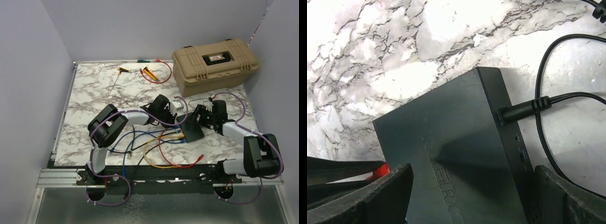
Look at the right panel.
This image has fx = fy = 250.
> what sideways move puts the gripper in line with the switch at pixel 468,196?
left: 0.3cm
